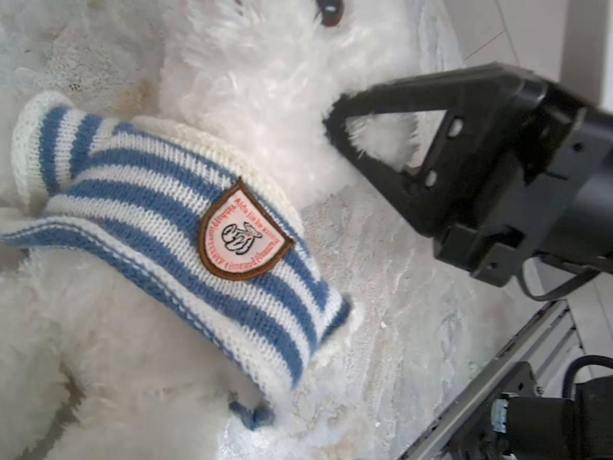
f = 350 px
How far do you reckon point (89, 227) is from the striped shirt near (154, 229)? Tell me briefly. About 2.3 centimetres, straight-line.
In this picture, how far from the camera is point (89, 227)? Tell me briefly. It's about 11.8 centimetres away.
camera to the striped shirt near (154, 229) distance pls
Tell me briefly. About 12.1 centimetres.
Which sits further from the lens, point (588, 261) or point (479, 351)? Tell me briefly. It's point (479, 351).
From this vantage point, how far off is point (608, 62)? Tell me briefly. It's 14.7 centimetres away.
